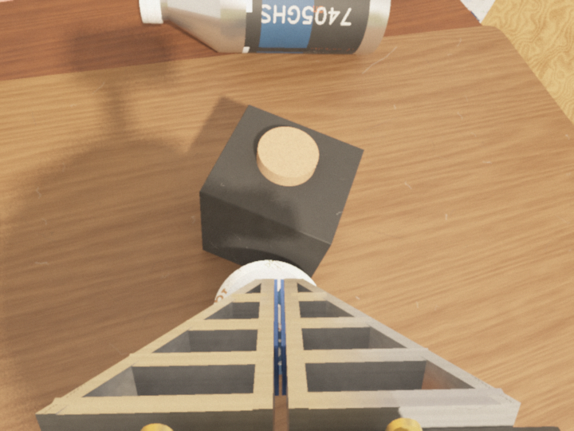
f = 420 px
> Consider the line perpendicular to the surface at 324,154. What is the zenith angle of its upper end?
approx. 0°
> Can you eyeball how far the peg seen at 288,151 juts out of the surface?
approx. 8 mm
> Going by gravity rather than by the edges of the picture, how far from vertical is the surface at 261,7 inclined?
approx. 33°
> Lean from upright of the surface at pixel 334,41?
approx. 6°
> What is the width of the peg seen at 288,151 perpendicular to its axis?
approx. 29 mm
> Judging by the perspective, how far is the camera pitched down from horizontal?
approx. 61°
